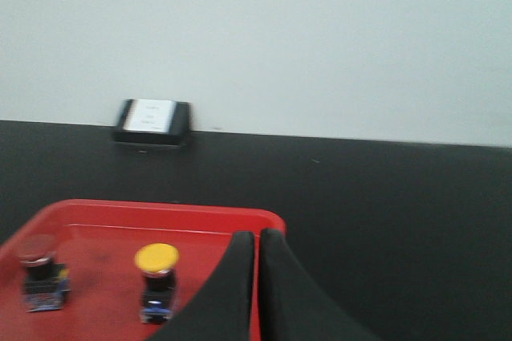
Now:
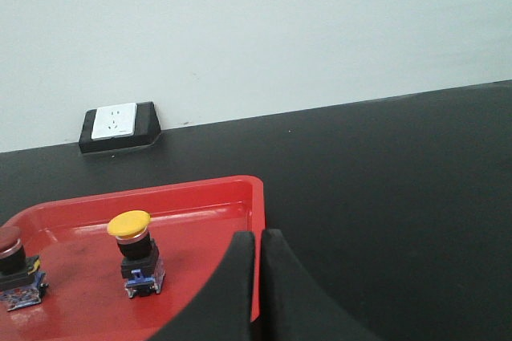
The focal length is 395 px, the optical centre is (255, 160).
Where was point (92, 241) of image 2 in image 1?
[114, 248]
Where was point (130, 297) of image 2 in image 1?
[143, 322]
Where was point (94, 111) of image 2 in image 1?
[131, 100]
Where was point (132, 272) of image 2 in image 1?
[151, 302]
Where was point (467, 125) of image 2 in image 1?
[493, 195]
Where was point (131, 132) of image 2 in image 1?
[164, 131]
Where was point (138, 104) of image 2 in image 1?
[175, 103]
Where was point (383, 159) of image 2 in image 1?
[403, 217]
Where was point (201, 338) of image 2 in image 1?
on the gripper
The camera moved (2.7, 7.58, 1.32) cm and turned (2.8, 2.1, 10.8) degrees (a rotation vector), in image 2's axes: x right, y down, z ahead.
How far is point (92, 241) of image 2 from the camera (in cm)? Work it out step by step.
In image 1: (114, 248)
Lens distortion: small
Corrected for the turn = (114, 248) rotated by (-2.8, -2.1, -10.8) degrees = (117, 297)
Disparity in y = 297 - 241 = 56 px
Pixels from centre = 297 - 160 = 137 px
Depth = (focal length * move down - pixels from centre * move ahead) / disparity = (395 * 7.58 - 137 * 1.32) / 56 = (2994.1 - 180.84) / 56 = 2813.26 / 56 = 50.2 cm
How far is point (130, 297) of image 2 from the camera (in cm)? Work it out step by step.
In image 1: (143, 322)
Lens distortion: small
Corrected for the turn = (143, 322) rotated by (-2.8, -2.1, -10.8) degrees = (160, 367)
Disparity in y = 367 - 297 = 70 px
Pixels from centre = 367 - 160 = 207 px
Depth = (focal length * move down - pixels from centre * move ahead) / disparity = (395 * 7.58 - 207 * 1.32) / 70 = (2994.1 - 273.24) / 70 = 2720.86 / 70 = 38.9 cm
